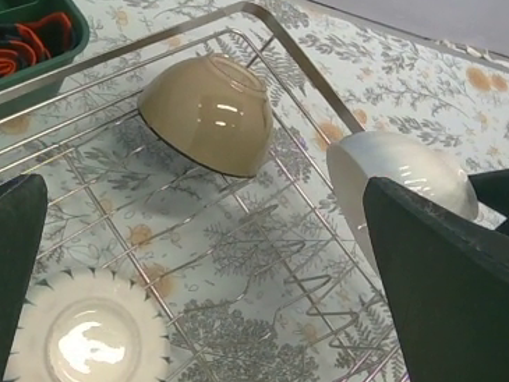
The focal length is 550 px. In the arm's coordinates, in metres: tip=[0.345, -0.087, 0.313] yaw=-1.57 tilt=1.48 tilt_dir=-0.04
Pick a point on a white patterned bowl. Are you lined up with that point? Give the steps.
White patterned bowl: at (85, 375)
Going straight down, the gripper lands at: (57, 343)
Gap right in the picture ≈ 0.018 m
Gap up in the picture ≈ -0.015 m
Picture right, in the arm's axes = (cos(yaw), sin(yaw)) = (cos(-1.57), sin(-1.57)) = (0.001, -1.000)
Picture up, in the arm's axes = (-sin(yaw), cos(yaw)) = (1.000, 0.001)
Move = gap right × picture right + gap up × picture up = 0.018 × (0.001, -1.000) + (-0.015) × (1.000, 0.001) = (-0.015, -0.018) m
Target = tip + move = (0.345, -0.087) + (-0.015, -0.018) = (0.330, -0.105) m
Distance to move = √((-0.015)² + (-0.018)²) = 0.023 m
Lined up (within 0.02 m)? 0.023 ≥ 0.02, so no
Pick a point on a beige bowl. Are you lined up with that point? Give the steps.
Beige bowl: at (207, 105)
Going straight down, the gripper lands at: (57, 343)
Gap right in the picture ≈ 0.073 m
Gap up in the picture ≈ 0.162 m
Picture right, in the arm's axes = (cos(yaw), sin(yaw)) = (cos(-1.57), sin(-1.57)) = (0.001, -1.000)
Picture up, in the arm's axes = (-sin(yaw), cos(yaw)) = (1.000, 0.001)
Move = gap right × picture right + gap up × picture up = 0.073 × (0.001, -1.000) + 0.162 × (1.000, 0.001) = (0.162, -0.073) m
Target = tip + move = (0.345, -0.087) + (0.162, -0.073) = (0.507, -0.160) m
Distance to move = √(0.162² + (-0.073)²) = 0.178 m
Lined up (within 0.02 m)? 0.178 ≥ 0.02, so no
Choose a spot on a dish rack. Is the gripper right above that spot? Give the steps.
Dish rack: at (286, 361)
Going straight down, the gripper lands at: (57, 343)
Gap right in the picture ≈ 0.195 m
Gap up in the picture ≈ 0.018 m (as if seen from straight overhead; perspective puts the point's pixel below the landing spot)
Picture right, in the arm's axes = (cos(yaw), sin(yaw)) = (cos(-1.57), sin(-1.57)) = (0.001, -1.000)
Picture up, in the arm's axes = (-sin(yaw), cos(yaw)) = (1.000, 0.001)
Move = gap right × picture right + gap up × picture up = 0.195 × (0.001, -1.000) + 0.018 × (1.000, 0.001) = (0.018, -0.195) m
Target = tip + move = (0.345, -0.087) + (0.018, -0.195) = (0.363, -0.282) m
Distance to move = √(0.018² + (-0.195)²) = 0.196 m
Lined up (within 0.02 m)? 0.196 ≥ 0.02, so no
